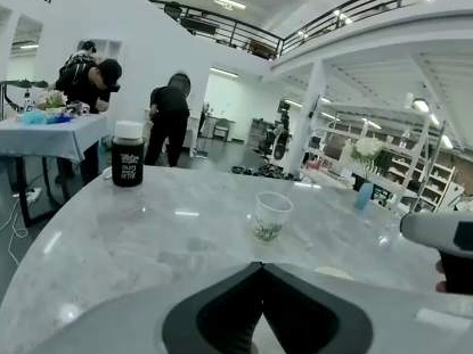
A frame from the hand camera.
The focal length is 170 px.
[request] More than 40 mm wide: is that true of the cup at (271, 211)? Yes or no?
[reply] yes
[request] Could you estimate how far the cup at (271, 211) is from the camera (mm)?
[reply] 300 mm
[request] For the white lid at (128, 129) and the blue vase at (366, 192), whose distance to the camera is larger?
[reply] the blue vase
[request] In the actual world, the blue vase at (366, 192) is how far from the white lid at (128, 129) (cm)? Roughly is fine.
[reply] 83 cm
